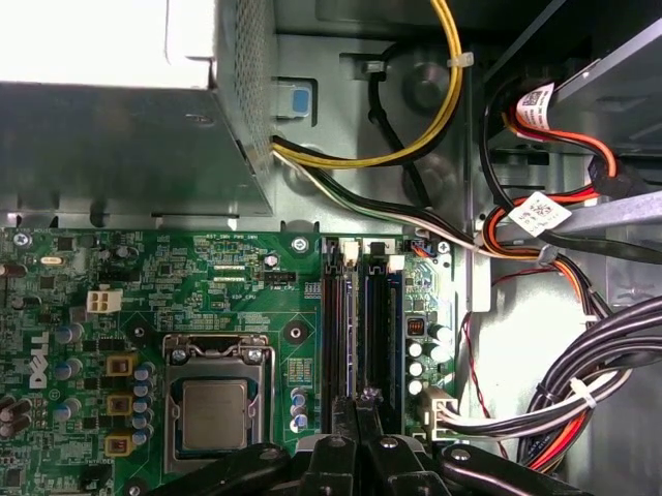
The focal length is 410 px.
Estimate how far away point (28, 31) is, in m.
0.06
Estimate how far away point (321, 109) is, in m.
0.22
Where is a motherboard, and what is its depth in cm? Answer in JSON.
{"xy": [161, 351], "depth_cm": 19.7}
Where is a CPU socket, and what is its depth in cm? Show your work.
Position in the image: (219, 377)
Opposite edges: (166, 404), (272, 404)
Size in the image = 272 − 166 = 106 px
Physical size ≈ 5.0 cm
Depth = focal length × physical size / size in the image = 410 × 5.0 / 106 = 19.3 cm
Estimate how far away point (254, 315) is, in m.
0.20
